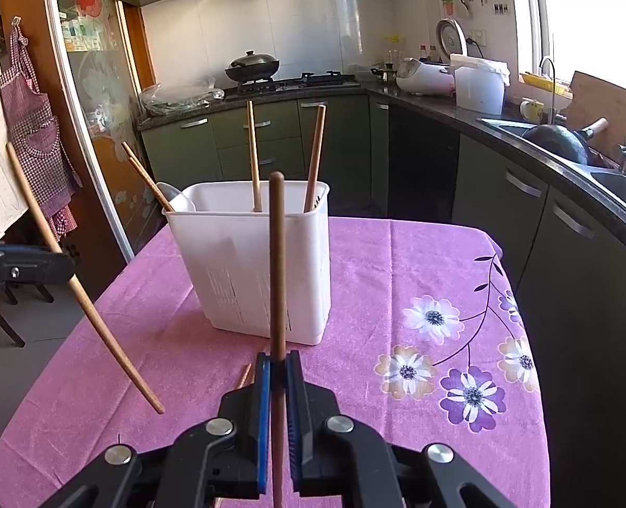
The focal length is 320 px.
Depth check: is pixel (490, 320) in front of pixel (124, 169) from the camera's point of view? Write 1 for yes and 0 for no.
1
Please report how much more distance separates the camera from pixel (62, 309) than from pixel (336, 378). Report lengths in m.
1.16 meters
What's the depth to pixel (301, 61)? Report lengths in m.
1.94 meters
